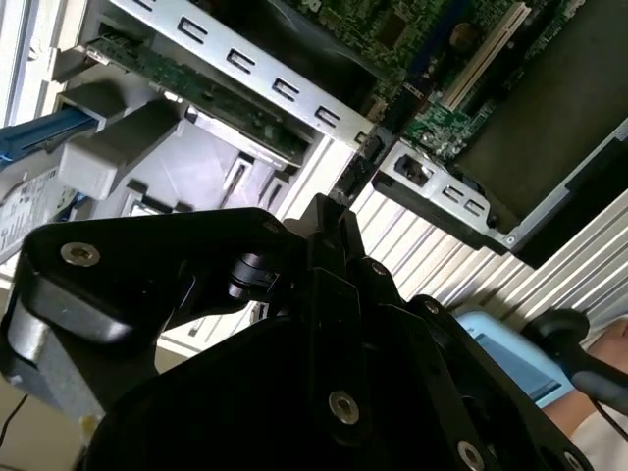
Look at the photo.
The point at <230, 194> lies at roughly 373 millimeters from the camera.
The camera is separated from the point at <393, 62> by 311 millimeters.
The z-distance from the camera to the point at <276, 269> is 108 millimeters.
Between the point at <87, 382> and the point at <182, 55>, the more distant from the lens is the point at <182, 55>.
Relative to the camera, the point at <452, 407> sits at a depth of 72 millimeters.
The z-distance from the camera to the point at <183, 198> is 377 millimeters.
